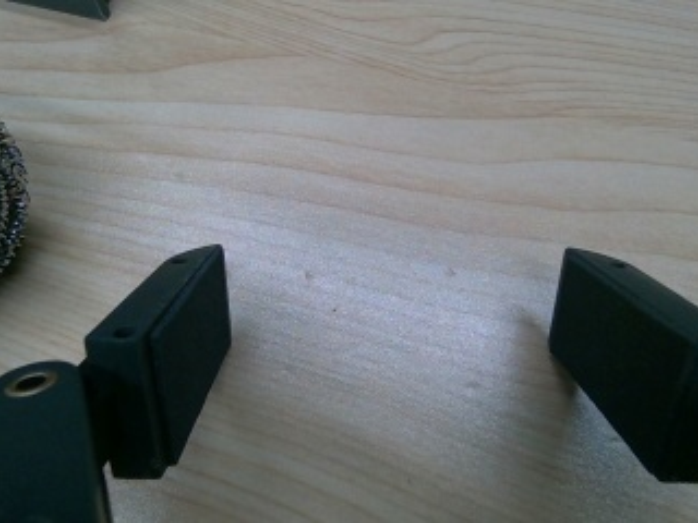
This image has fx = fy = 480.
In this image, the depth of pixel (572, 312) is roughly 3.3 in.
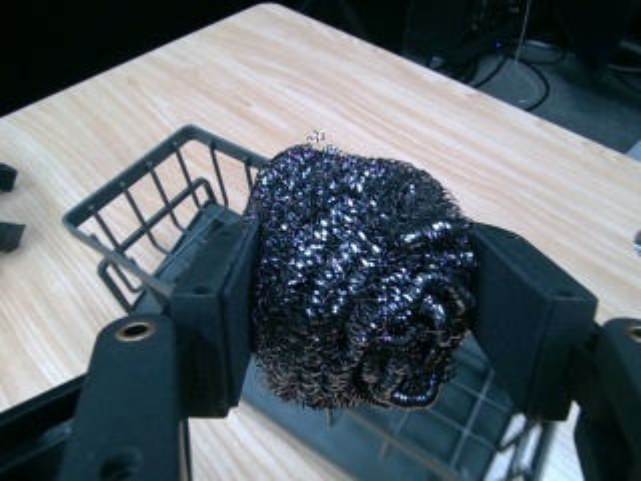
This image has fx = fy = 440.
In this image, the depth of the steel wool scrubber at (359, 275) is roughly 3.4 in.
